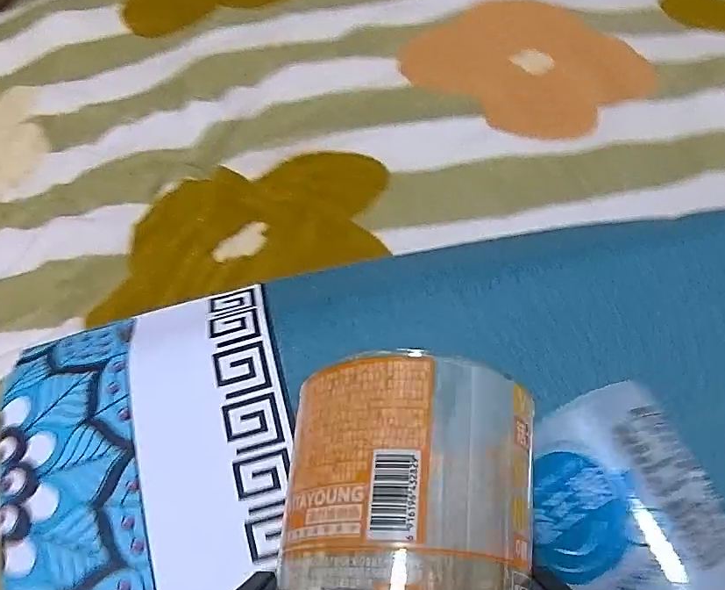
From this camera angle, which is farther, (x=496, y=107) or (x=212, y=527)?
(x=496, y=107)

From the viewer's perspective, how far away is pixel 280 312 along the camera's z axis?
28.5 cm

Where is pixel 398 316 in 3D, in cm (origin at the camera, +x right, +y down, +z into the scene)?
(1.5, 0.9, 27.8)

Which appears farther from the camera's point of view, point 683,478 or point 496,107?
point 496,107

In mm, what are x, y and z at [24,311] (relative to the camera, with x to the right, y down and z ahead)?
(-305, 2, 539)

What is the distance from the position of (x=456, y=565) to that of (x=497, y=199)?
0.50 m

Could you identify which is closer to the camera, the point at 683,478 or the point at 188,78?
the point at 683,478

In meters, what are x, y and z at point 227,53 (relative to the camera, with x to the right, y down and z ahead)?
(-0.161, -0.293, 0.738)

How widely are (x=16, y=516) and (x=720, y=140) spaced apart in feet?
2.30

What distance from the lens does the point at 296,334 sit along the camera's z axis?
0.28 meters

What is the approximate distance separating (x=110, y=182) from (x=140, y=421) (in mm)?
457

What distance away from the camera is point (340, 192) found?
0.59 m

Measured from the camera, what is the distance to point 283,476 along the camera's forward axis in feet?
0.78

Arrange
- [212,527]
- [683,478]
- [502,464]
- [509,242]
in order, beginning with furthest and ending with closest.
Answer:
[509,242]
[212,527]
[683,478]
[502,464]

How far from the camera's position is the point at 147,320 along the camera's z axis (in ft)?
0.98

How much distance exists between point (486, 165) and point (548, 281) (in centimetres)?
34.3

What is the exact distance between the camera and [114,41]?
78.6 centimetres

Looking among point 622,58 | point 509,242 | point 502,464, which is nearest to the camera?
point 502,464

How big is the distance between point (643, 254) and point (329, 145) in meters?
0.39

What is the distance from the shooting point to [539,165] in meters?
0.61

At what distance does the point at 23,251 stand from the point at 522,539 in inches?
23.40

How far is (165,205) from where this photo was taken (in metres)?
0.61

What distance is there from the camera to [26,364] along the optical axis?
0.929ft
